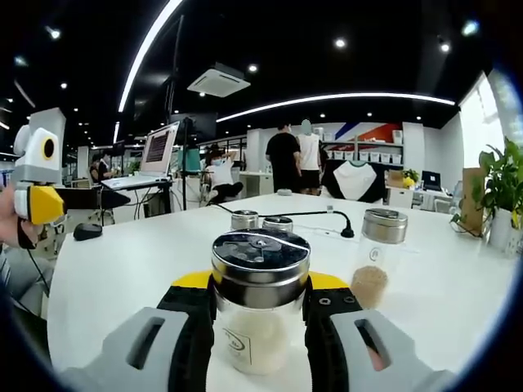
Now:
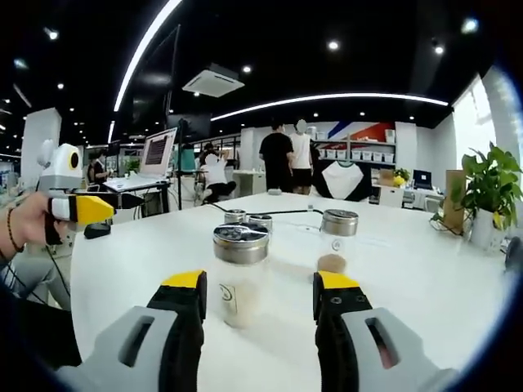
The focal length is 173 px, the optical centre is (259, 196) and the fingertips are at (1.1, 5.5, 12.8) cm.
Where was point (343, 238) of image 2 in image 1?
[386, 245]
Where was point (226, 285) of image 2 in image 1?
[234, 333]
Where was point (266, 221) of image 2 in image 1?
[287, 225]
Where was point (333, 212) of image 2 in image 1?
[378, 212]
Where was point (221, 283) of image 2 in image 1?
[226, 328]
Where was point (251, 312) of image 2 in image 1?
[271, 357]
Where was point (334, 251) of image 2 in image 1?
[372, 262]
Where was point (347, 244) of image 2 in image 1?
[388, 253]
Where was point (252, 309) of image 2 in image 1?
[272, 355]
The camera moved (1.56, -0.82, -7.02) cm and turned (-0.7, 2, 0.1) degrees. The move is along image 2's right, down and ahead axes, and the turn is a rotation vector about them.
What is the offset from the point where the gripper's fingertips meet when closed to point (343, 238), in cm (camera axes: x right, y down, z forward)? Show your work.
In image 1: (386, 245)
Lens distortion: too large to triangulate
Depth ≈ 20.5 cm
Right of the camera ≈ 11.1 cm
Down from the camera ≈ 5.6 cm
Offset = (right, down, depth) − fingertips = (11.1, 5.6, 20.5) − (1.1, 5.5, 12.8) = (10.0, 0.1, 7.7) cm
Between the fingers? no
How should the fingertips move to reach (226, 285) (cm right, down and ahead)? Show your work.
In image 1: (234, 333)
Lens distortion: too large to triangulate
Depth ≈ 14.7 cm
Right of the camera ≈ -3.2 cm
Down from the camera ≈ 8.5 cm
Offset = (right, down, depth) − fingertips = (-3.2, 8.5, 14.7) − (1.1, 5.5, 12.8) = (-4.3, 3.0, 1.9) cm
Between the fingers? no
